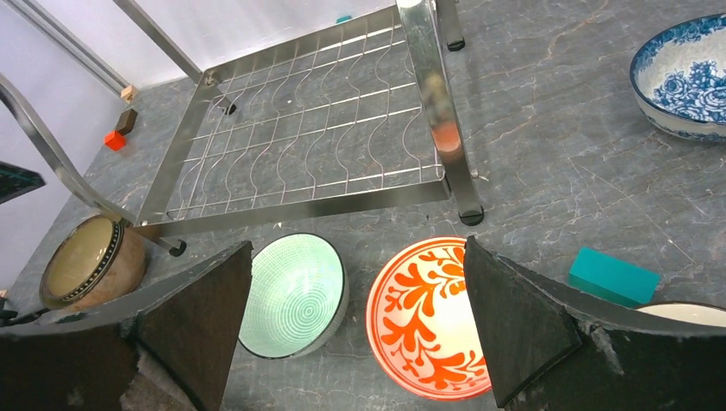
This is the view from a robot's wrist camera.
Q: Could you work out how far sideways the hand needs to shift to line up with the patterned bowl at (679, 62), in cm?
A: Right 27.9 centimeters.
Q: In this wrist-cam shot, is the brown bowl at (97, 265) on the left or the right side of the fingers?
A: Left.
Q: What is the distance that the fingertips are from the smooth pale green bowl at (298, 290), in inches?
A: 9.2 inches.
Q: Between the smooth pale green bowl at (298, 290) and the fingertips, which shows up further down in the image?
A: The smooth pale green bowl at (298, 290).
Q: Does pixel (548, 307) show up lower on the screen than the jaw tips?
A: Yes.
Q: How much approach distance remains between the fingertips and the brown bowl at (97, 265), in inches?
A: 5.2 inches.
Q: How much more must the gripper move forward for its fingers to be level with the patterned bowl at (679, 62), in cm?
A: 21.9 centimeters.
